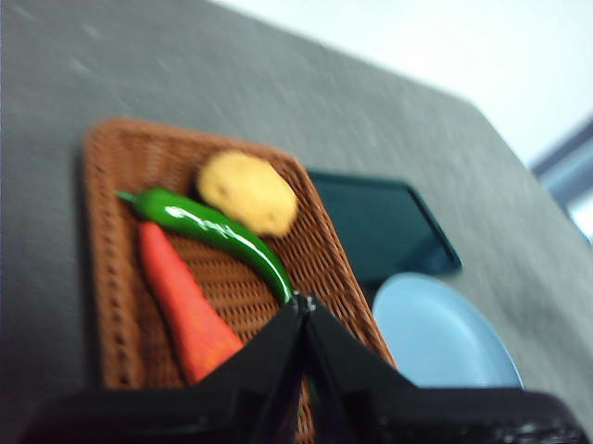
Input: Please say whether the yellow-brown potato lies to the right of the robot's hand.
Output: no
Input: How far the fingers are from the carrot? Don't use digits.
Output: seventeen centimetres
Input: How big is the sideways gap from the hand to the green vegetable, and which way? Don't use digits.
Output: left by seven centimetres
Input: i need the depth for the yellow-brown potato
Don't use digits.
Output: thirty-four centimetres
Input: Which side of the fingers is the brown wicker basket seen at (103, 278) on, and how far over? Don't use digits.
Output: left by eleven centimetres
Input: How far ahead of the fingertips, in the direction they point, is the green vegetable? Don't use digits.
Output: twenty centimetres
